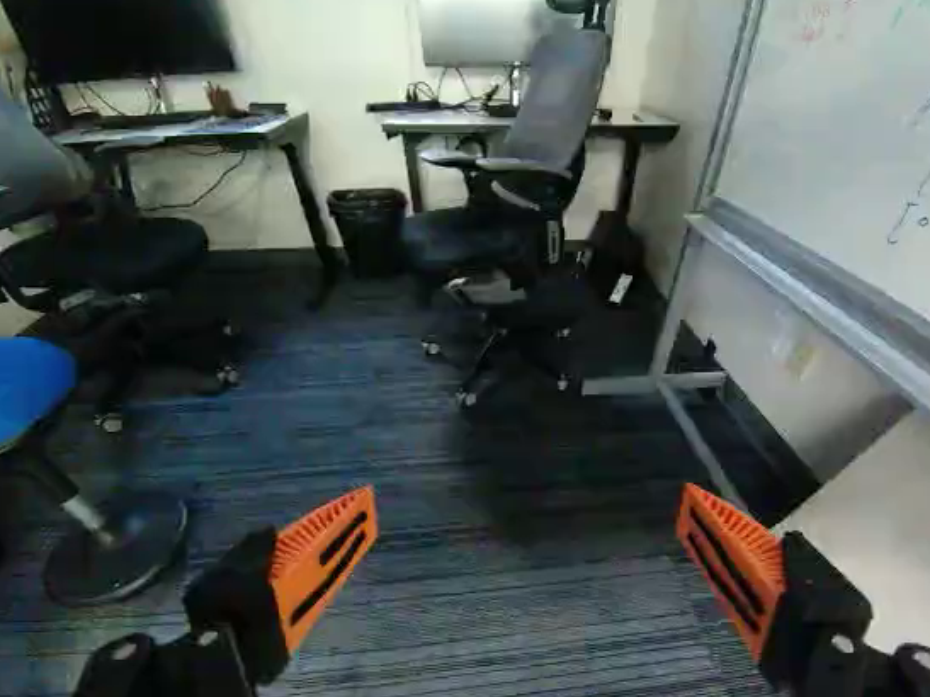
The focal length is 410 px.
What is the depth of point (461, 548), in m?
1.071
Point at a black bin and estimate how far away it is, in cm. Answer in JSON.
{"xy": [369, 232], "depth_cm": 209.1}
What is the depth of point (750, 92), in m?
0.868
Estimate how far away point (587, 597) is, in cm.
97.8
